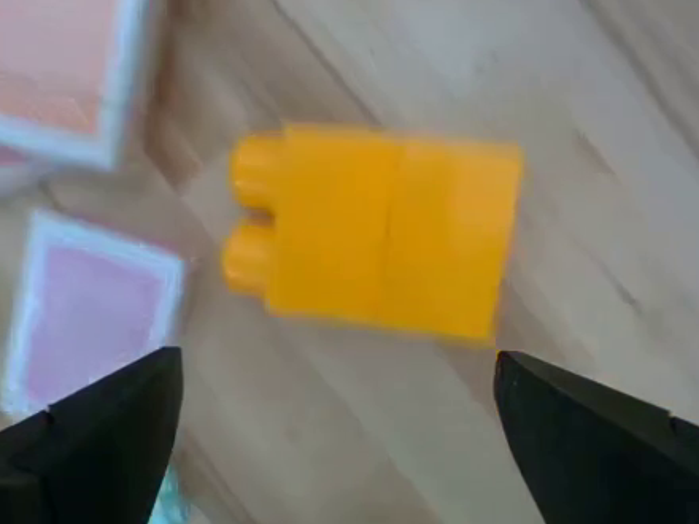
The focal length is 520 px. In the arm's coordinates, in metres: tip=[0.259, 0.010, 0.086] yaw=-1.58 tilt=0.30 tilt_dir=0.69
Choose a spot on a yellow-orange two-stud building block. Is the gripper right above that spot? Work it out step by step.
Yellow-orange two-stud building block: at (378, 248)
Going straight down, the gripper lands at: (363, 311)
Gap right in the picture ≈ 0.005 m
Gap up in the picture ≈ 0.021 m
Picture right, in the arm's axes = (cos(yaw), sin(yaw)) = (cos(-1.58), sin(-1.58)) = (-0.009, -1.000)
Picture up, in the arm's axes = (-sin(yaw), cos(yaw)) = (1.000, -0.009)
Move = gap right * picture right + gap up * picture up = 0.005 * (-0.009, -1.000) + 0.021 * (1.000, -0.009) = (0.021, -0.005) m
Goal = tip + move = (0.259, 0.010) + (0.021, -0.005) = (0.280, 0.005) m
Distance to move = sqrt(0.021^2 + (-0.005)^2) = 0.022 m
Lined up (within 0.02 m)? 0.022 >= 0.02, so no
